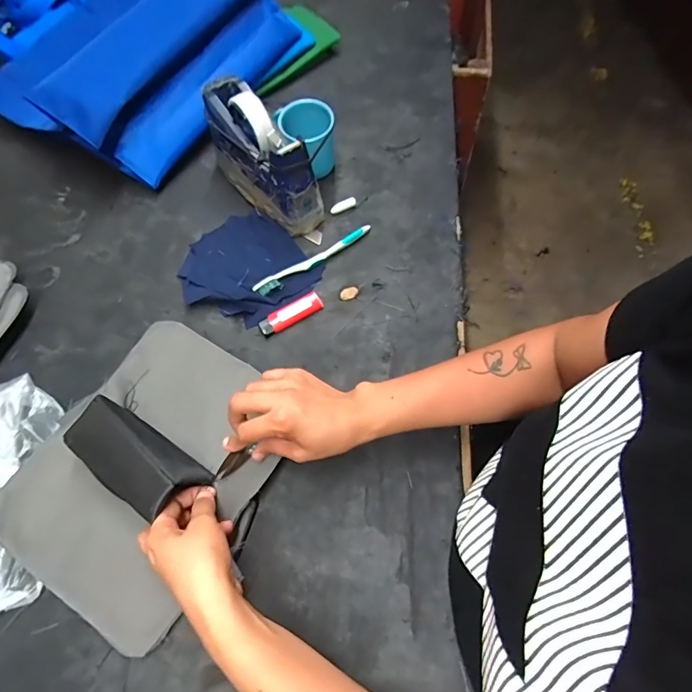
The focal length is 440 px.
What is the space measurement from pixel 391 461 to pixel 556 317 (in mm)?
1258

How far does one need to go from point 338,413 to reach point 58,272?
452 millimetres

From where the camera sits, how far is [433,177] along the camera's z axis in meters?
0.65

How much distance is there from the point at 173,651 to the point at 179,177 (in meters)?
0.60

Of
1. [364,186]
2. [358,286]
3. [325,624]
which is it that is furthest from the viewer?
[364,186]

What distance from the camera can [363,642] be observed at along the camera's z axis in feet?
1.26

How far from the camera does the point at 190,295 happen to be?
548 mm

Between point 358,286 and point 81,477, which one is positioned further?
point 358,286

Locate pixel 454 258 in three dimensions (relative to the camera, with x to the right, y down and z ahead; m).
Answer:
(0.143, -0.116, 0.584)

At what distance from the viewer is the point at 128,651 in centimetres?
37.8

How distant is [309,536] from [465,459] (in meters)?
0.17

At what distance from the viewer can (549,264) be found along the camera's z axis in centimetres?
160.9

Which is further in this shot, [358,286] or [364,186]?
[364,186]

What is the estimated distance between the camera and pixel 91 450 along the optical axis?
416 millimetres

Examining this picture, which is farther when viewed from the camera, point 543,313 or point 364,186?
point 543,313

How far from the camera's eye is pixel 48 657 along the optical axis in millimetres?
385

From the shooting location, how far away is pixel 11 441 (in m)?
0.46

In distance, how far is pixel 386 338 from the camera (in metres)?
0.53

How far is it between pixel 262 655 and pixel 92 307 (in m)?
0.45

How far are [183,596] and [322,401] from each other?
17.8 centimetres

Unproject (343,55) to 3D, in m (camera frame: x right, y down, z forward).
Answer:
(-0.004, -0.494, 0.753)

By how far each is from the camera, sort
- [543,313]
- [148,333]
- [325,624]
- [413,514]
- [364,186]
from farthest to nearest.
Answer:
[543,313] → [364,186] → [148,333] → [413,514] → [325,624]

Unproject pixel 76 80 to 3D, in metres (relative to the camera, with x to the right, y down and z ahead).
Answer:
(-0.345, -0.338, 0.565)
